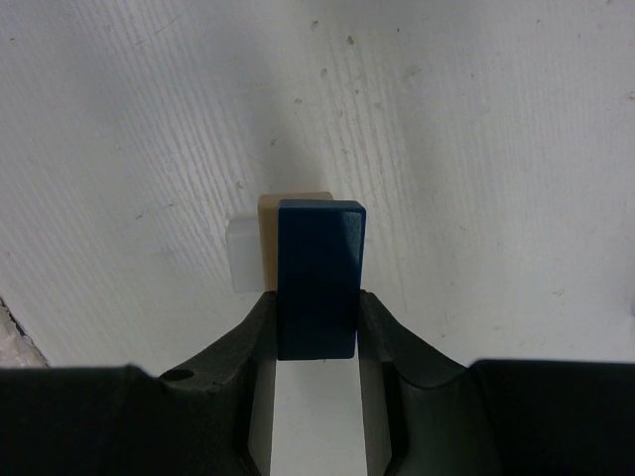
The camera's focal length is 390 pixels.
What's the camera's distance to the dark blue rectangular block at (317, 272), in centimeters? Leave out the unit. 13.4
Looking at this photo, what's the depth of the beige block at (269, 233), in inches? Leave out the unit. 5.6
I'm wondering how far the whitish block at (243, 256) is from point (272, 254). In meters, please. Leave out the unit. 0.041
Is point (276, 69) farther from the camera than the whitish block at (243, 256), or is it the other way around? whitish block at (243, 256)
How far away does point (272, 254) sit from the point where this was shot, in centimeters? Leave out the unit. 14.2
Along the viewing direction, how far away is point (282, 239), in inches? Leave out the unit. 5.1
